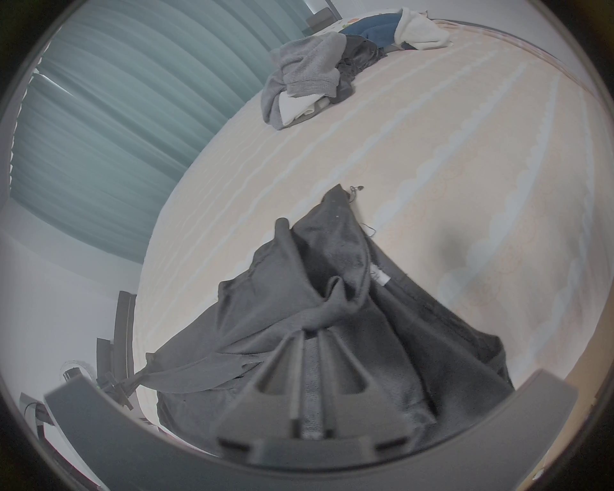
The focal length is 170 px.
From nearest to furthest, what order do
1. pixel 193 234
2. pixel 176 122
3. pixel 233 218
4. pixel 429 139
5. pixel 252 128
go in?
1. pixel 429 139
2. pixel 233 218
3. pixel 193 234
4. pixel 252 128
5. pixel 176 122

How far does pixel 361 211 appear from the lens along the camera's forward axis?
0.145 meters

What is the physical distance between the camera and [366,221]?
13.9 cm

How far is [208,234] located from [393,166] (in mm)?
329

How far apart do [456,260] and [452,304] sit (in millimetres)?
31

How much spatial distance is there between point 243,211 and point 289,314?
184mm

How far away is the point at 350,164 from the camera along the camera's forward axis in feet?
0.560

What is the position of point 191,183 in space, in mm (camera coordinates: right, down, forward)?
(-552, -298, 661)

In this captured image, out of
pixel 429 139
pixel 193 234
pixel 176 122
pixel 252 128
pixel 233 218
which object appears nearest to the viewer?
pixel 429 139

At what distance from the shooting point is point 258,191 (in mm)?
248

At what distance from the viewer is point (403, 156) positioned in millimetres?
138

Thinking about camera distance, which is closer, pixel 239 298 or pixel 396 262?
pixel 396 262

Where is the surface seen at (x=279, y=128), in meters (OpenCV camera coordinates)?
(-0.056, -0.241, 0.293)

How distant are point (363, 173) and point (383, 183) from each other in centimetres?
2.6

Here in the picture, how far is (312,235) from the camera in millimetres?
144

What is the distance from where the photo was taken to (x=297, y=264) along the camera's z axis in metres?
0.132

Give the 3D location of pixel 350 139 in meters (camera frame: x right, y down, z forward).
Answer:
(0.055, -0.134, 0.185)

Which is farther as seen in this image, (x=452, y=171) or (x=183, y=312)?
(x=183, y=312)

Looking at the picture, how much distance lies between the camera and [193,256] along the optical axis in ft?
1.025

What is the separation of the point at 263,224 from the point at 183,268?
272 mm

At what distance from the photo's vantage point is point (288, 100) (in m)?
0.247

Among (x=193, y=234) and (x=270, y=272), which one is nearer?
(x=270, y=272)

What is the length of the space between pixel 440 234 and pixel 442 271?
0.091 feet
